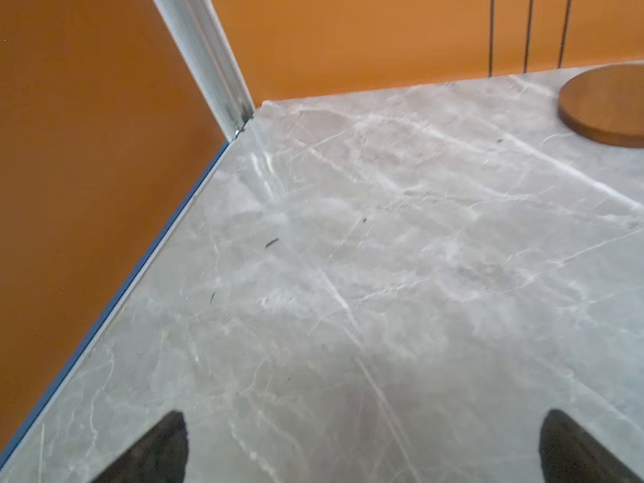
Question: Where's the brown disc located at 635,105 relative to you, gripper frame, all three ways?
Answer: 8.9 in to the right, then 1.4 in up, then 9.6 in forward

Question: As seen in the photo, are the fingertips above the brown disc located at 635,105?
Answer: no

